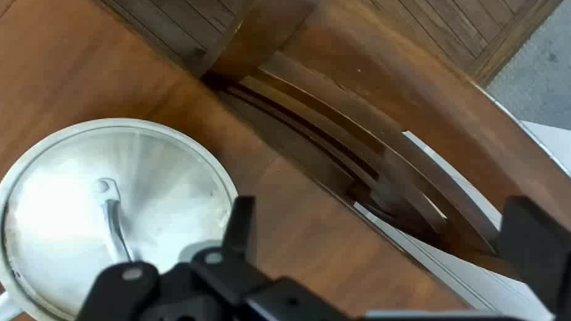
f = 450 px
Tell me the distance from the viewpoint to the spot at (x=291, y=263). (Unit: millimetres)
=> Roughly 516mm.
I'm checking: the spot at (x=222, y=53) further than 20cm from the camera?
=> yes
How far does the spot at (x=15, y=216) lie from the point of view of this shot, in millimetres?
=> 353mm from the camera.
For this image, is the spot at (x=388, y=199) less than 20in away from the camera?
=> no
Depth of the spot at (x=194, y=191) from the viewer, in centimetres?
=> Around 38.3cm.
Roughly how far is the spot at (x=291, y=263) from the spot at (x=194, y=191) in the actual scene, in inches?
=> Roughly 7.1in in a straight line.
